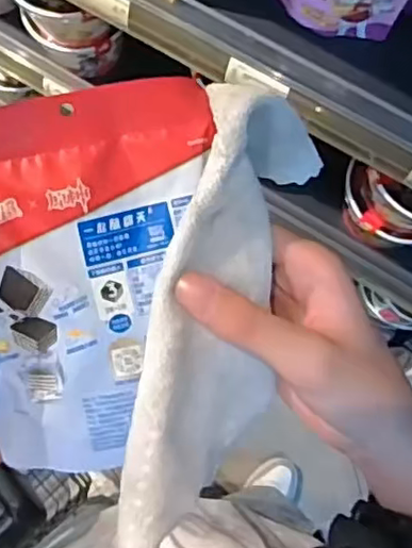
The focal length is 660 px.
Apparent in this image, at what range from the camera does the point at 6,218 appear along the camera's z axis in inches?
11.13

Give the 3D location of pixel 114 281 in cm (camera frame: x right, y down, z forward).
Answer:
(-4.2, 0.3, 29.7)

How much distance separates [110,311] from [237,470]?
1341 mm

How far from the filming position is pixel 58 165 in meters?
0.283

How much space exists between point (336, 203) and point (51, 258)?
2.256ft

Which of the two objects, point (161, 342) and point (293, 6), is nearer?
point (161, 342)

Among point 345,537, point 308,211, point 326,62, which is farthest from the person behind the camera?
point 308,211

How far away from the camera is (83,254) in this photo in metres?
0.293

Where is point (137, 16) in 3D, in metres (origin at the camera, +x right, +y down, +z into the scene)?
(-0.068, -0.259, 0.648)

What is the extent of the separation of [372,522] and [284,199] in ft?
2.085

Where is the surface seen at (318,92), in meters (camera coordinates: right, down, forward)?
(0.108, -0.175, 0.626)

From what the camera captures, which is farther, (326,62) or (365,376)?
(326,62)

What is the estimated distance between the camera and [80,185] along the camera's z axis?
28.7 centimetres

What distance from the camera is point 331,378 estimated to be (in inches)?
11.73

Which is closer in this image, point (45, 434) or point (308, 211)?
point (45, 434)

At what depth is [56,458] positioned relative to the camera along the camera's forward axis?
31.4cm

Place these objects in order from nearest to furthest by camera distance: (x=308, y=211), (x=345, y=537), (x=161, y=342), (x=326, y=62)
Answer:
(x=161, y=342)
(x=345, y=537)
(x=326, y=62)
(x=308, y=211)

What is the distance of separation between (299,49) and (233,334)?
1.339ft

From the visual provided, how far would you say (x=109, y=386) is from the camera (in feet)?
0.983

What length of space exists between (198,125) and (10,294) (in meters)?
0.115

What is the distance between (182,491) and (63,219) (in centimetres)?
13.4

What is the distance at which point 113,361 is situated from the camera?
0.976 ft

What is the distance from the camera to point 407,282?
0.914m
